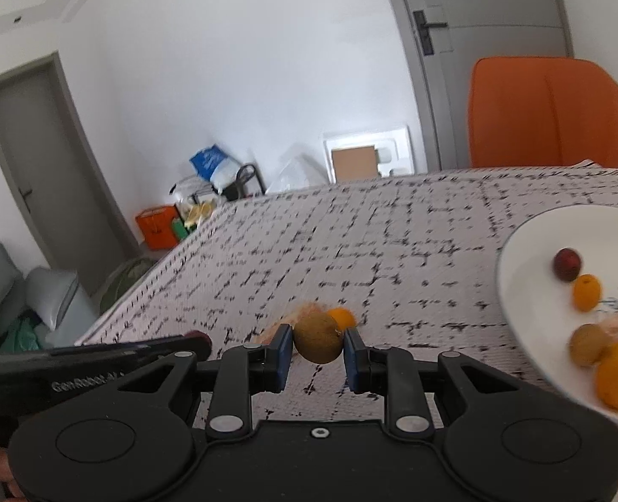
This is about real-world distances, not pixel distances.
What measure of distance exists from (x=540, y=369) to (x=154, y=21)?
2.361m

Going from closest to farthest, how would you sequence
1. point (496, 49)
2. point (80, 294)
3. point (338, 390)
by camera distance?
point (338, 390)
point (496, 49)
point (80, 294)

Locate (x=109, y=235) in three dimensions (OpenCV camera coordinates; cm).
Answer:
(-172.3, -13.6, 234.3)

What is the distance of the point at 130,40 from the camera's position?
1.591 metres

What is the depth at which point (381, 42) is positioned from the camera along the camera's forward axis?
4.167ft

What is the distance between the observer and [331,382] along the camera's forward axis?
0.633 ft

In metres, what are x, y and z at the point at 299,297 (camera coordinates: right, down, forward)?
(-0.009, 0.039, 0.269)

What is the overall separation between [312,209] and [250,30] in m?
1.562

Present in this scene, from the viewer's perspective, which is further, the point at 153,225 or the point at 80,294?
the point at 153,225

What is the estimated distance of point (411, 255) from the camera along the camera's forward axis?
0.896 ft

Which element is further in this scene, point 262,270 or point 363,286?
point 262,270

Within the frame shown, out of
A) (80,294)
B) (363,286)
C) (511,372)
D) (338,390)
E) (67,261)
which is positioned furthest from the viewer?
(67,261)

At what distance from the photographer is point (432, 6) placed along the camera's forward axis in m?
1.061

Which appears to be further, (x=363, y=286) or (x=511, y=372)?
(x=363, y=286)

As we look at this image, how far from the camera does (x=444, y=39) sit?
1.141m

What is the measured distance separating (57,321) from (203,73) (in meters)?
1.603

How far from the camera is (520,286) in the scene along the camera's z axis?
0.174 m

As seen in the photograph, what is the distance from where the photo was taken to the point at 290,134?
1.730 meters

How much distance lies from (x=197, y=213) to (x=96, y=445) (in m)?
2.160

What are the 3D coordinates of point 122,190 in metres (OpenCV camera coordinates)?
(-1.592, -0.516, 2.342)

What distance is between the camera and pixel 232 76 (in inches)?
63.58

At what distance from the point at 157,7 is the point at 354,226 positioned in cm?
214.5

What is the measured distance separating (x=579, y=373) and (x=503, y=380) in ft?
0.399
